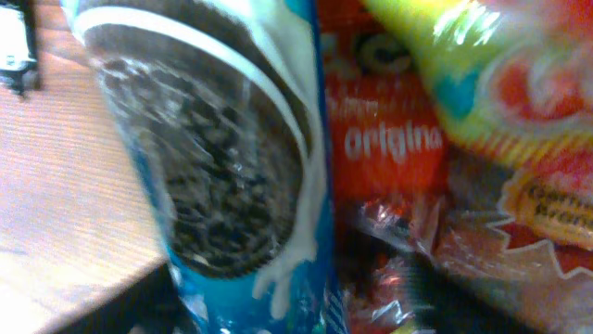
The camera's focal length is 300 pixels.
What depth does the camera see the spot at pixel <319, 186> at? 0.064 meters from the camera.
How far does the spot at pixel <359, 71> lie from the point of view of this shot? It's roughly 0.086 meters from the lens.
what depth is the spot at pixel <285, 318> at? 0.066 meters.
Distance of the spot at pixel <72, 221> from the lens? 0.258 meters, roughly.
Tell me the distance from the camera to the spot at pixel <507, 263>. Roughly 0.075 meters from the viewpoint.
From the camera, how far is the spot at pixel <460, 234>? Looks like 0.081 meters.
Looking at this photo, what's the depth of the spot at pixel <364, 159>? Close to 0.086 meters.
